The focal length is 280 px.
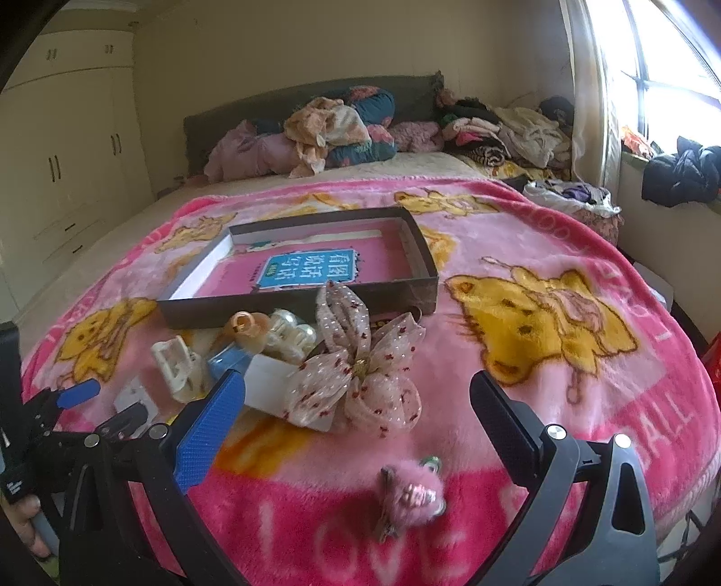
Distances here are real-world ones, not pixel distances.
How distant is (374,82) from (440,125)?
65.8cm

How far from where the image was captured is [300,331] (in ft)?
0.701

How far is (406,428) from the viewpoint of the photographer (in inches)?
6.03

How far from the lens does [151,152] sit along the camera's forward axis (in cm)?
196.4

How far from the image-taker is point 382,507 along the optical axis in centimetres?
11.8

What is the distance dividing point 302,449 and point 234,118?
7.839 feet

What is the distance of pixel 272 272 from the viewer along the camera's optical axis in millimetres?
348

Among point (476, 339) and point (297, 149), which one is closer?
point (476, 339)

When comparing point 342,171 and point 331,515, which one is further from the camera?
point 342,171

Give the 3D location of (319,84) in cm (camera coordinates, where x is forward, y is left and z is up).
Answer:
(166.5, 29.9, 163.6)

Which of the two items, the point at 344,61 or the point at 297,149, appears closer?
the point at 297,149

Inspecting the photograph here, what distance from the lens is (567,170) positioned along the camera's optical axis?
1.205 meters

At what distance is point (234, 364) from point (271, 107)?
220.8 cm

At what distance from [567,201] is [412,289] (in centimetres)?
124.5

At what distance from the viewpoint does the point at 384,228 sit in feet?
1.419

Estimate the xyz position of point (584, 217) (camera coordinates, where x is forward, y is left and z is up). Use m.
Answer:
(0.898, -1.018, 0.355)

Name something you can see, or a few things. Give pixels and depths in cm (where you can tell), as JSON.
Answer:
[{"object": "bright window", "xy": [666, 59]}, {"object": "pink fluffy clip", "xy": [410, 496], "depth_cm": 10.6}, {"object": "shallow dark box", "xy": [297, 310]}, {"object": "dotted lace bow", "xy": [360, 374]}]

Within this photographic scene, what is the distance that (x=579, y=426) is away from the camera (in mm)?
135
